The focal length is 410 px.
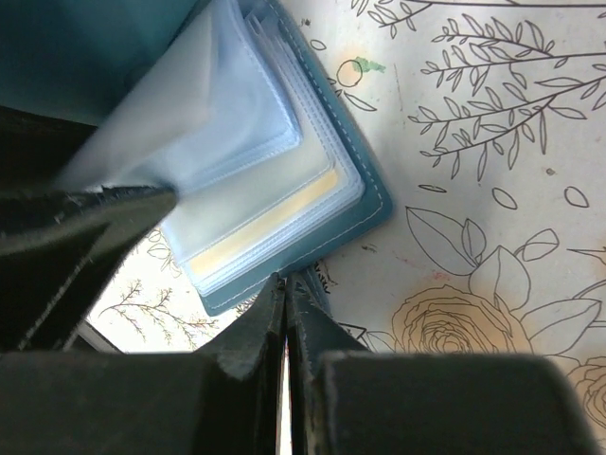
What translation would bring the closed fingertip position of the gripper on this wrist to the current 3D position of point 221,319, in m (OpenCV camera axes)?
(-0.031, 0.022, 0.035)

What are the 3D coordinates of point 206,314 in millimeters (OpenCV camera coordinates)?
(-45, 40, 189)

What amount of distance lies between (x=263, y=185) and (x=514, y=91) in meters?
0.080

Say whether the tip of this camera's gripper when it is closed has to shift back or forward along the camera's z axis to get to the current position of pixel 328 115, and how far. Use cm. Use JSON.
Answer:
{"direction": "back", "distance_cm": 2.1}

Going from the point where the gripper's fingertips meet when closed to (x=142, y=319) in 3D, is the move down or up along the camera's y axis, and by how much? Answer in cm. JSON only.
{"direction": "down", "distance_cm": 3.1}

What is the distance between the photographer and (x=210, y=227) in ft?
0.525

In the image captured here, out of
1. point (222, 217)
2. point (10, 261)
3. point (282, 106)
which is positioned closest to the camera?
point (10, 261)

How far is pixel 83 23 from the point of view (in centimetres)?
13.8

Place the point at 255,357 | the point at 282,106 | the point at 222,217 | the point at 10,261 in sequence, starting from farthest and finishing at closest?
the point at 222,217 > the point at 282,106 > the point at 10,261 > the point at 255,357

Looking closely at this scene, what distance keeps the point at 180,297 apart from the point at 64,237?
0.294 feet

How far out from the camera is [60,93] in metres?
0.151

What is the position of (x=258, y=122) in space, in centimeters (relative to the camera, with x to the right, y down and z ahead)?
(-1.5, -3.5, 13.5)

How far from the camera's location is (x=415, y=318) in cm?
12.9

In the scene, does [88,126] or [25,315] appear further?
[88,126]

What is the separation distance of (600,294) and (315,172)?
0.082 m

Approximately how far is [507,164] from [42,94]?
0.160 meters

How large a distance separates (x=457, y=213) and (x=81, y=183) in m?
0.126

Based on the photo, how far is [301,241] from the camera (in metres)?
0.142

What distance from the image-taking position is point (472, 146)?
0.110 metres

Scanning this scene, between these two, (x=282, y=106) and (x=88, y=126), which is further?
(x=88, y=126)

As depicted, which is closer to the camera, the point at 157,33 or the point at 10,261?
the point at 10,261

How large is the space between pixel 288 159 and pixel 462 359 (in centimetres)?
10.9

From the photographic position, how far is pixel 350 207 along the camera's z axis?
0.425 feet

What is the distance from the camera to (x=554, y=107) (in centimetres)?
9.8

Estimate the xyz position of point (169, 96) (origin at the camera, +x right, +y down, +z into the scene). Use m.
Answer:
(-0.048, -0.048, 0.147)

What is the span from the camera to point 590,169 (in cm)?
9.6

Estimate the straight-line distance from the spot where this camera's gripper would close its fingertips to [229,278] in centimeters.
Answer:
2.8
